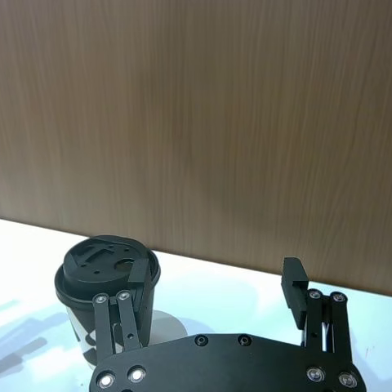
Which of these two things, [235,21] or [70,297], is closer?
[70,297]

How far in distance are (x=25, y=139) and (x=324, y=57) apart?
0.441 m

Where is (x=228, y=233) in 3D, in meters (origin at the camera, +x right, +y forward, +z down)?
(0.044, 0.442, 0.051)

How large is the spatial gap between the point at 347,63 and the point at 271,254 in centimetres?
24.6

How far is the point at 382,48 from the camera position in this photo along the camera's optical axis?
12.17 inches

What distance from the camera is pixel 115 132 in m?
0.443

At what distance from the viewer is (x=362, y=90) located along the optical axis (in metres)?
0.328

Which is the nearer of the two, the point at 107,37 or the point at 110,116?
the point at 107,37

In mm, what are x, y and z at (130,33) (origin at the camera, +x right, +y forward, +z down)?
(-79, 385, -197)

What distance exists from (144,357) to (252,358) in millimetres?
37

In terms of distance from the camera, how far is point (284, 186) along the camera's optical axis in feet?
1.288

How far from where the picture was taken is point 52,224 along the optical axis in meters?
0.552

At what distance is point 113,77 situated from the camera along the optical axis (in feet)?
1.359

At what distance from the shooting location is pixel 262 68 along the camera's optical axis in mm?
352

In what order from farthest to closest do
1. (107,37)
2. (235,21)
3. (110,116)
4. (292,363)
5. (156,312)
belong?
1. (110,116)
2. (107,37)
3. (156,312)
4. (235,21)
5. (292,363)

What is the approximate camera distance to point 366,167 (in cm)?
35.3

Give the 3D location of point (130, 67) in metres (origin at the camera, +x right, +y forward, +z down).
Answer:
(-0.081, 0.401, -0.161)

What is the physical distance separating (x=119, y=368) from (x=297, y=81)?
12.95 inches

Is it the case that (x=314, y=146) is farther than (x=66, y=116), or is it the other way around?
(x=66, y=116)

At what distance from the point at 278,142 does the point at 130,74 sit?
0.666ft

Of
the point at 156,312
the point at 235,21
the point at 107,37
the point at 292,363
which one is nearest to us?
the point at 292,363

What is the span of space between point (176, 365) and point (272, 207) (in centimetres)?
32.2

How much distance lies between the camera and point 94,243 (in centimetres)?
30.3
